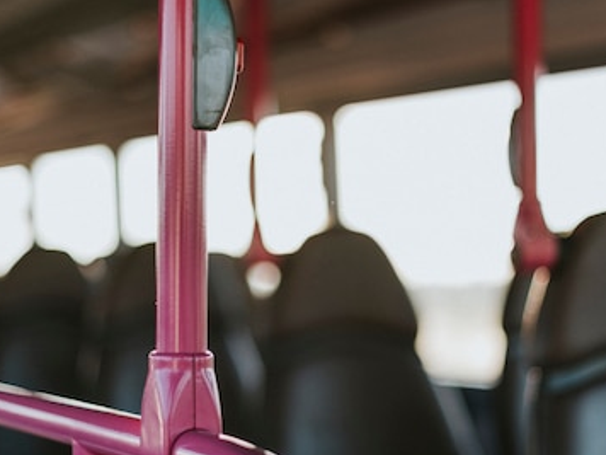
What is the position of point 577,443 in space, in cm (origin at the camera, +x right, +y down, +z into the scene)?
(36, 28, 140)

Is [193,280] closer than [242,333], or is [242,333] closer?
[193,280]

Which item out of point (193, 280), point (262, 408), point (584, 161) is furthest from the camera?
point (584, 161)

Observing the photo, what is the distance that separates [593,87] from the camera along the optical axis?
105 inches

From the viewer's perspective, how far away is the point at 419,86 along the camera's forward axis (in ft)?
10.5

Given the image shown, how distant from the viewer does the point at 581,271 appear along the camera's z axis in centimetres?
147

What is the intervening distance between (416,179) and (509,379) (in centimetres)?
80

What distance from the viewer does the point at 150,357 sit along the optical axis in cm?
100

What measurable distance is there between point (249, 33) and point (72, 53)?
4.68ft

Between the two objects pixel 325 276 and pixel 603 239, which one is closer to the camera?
pixel 603 239

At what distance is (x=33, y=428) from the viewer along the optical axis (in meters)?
1.18

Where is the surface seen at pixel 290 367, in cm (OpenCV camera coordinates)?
(-2, 22, 170)

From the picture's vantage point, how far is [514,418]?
94.9 inches

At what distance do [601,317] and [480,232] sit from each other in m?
1.50

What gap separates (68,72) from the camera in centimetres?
435

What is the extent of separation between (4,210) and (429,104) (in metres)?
2.25

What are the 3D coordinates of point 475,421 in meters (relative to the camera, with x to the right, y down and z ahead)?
(0.48, 0.54, 2.98)

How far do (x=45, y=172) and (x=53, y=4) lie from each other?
4.17 ft

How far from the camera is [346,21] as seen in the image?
11.2ft

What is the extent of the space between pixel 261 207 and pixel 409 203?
1.63 ft

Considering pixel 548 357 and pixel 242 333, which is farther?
pixel 242 333

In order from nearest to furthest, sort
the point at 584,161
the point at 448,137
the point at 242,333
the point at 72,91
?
the point at 242,333
the point at 584,161
the point at 448,137
the point at 72,91

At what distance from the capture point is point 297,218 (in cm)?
317
